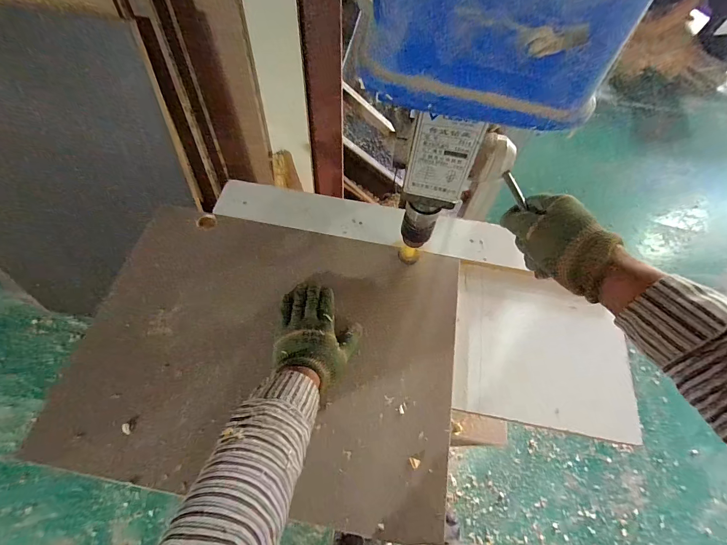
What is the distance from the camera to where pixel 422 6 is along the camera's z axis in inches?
8.36

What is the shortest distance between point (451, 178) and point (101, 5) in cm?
72.0

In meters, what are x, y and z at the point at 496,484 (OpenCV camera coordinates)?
(0.503, 0.801, 1.259)

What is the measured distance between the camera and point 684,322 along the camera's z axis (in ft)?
0.89

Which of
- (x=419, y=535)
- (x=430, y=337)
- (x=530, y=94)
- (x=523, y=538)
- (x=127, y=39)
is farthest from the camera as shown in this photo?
(x=523, y=538)

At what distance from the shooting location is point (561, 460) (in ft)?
4.29

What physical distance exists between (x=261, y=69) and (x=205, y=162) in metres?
0.29

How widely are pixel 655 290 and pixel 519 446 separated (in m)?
1.29

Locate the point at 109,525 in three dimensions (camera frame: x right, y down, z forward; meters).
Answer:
(-0.900, 0.898, 1.179)

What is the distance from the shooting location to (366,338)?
1.803ft

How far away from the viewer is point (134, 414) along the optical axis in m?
0.49

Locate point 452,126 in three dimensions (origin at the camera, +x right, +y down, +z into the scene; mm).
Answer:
(90, -150, 341)

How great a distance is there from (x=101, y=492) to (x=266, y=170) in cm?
130.0

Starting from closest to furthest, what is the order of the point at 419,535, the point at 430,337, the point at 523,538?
the point at 419,535
the point at 430,337
the point at 523,538

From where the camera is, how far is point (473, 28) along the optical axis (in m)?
0.21

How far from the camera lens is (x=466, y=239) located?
66.0 centimetres

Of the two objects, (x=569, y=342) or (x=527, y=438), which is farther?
(x=527, y=438)

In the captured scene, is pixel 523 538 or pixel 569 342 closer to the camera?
pixel 569 342

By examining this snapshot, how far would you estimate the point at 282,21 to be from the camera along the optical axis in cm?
73.8

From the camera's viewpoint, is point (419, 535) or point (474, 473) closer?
point (419, 535)

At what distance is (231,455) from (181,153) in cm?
77.3

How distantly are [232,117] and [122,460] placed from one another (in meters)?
0.83

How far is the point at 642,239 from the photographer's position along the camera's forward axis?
6.224 ft
